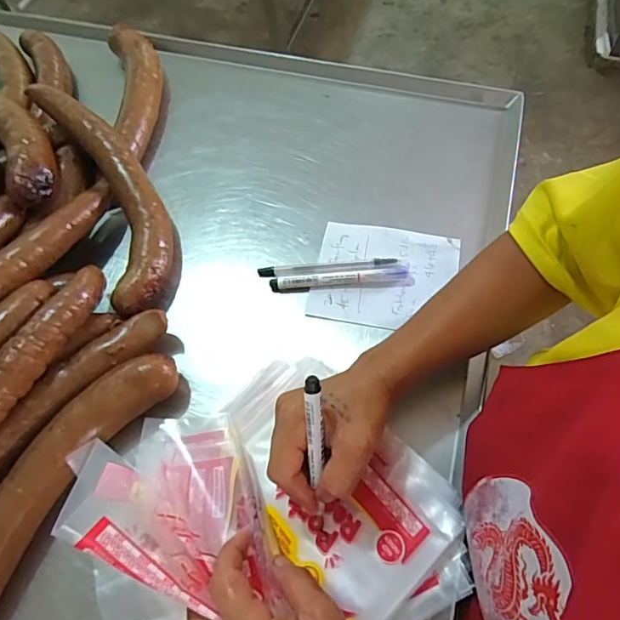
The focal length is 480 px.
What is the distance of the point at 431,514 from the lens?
354mm

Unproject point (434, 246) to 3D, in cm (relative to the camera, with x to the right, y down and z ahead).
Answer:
(12.7, -6.5, 47.8)

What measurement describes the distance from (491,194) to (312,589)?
1.362ft

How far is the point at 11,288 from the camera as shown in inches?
17.21

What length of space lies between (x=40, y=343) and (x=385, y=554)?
0.307 meters

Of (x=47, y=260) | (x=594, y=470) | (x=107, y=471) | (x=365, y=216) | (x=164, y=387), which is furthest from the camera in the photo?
(x=365, y=216)

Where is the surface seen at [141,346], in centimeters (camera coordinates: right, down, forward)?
(-14.4, 3.0, 43.2)

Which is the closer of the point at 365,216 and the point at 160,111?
the point at 365,216

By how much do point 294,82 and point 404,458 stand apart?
0.475 meters

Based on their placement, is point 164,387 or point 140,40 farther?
point 140,40

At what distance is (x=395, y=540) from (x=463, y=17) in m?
2.391

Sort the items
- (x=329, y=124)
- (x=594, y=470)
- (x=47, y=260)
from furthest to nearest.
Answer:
(x=329, y=124) → (x=47, y=260) → (x=594, y=470)

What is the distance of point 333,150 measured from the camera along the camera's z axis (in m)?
0.552

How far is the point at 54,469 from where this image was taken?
15.27 inches

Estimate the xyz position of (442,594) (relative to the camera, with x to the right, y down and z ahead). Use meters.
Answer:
(0.092, 0.194, 0.340)

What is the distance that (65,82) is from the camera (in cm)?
60.6

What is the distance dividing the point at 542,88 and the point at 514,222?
1.876m

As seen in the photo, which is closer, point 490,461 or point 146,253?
point 490,461

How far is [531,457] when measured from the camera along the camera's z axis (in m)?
0.261

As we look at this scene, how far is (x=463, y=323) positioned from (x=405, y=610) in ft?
0.658

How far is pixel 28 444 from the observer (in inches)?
15.55

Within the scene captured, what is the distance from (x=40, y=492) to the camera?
382 millimetres

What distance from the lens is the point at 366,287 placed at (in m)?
0.462
